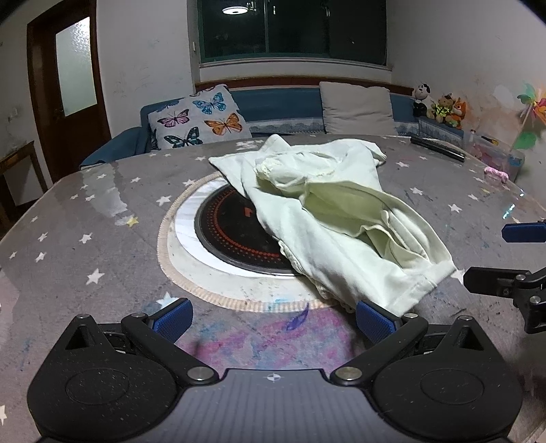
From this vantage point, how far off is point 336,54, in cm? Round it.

216 cm

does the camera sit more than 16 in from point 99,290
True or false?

false

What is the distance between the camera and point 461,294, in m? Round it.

0.19 m

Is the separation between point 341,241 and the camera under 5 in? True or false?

false

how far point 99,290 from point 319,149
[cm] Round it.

41 cm

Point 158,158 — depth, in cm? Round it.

51 cm

